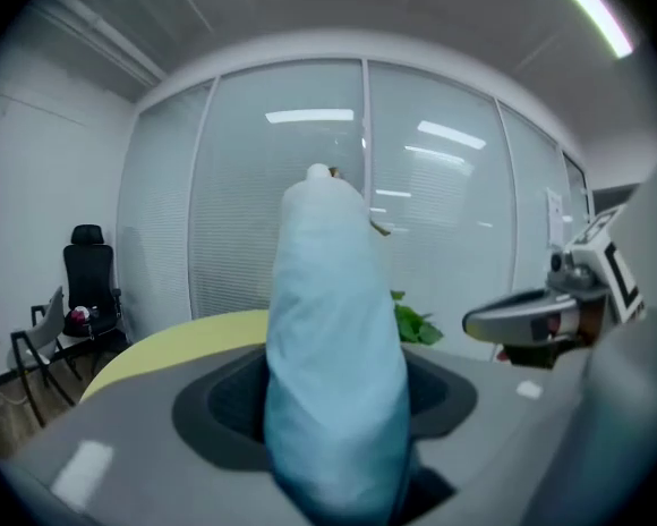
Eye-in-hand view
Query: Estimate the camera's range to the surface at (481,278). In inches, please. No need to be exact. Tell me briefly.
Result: The surface at (481,278) lies at roughly 34 in from the camera.
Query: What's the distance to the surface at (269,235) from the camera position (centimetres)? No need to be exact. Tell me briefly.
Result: The camera sees the surface at (269,235) at a depth of 88 cm.
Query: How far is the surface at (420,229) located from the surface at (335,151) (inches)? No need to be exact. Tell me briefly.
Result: distance from the surface at (420,229) to the surface at (335,151) is roughly 25 in
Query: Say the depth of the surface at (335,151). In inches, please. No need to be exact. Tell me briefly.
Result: The surface at (335,151) has a depth from the camera of 32 in.
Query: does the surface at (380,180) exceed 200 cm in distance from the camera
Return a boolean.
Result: False
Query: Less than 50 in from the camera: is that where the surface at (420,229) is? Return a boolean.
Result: True
